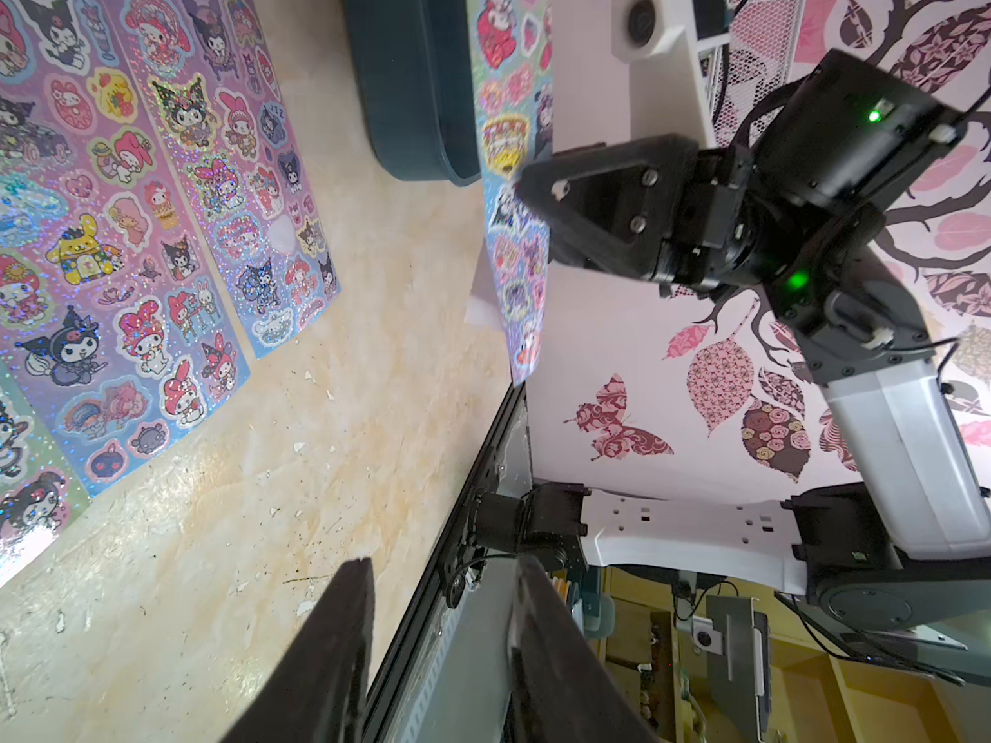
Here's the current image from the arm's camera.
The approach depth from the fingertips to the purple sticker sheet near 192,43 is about 17 centimeters.
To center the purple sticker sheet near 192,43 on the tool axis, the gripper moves 11 centimeters left and 11 centimeters up.
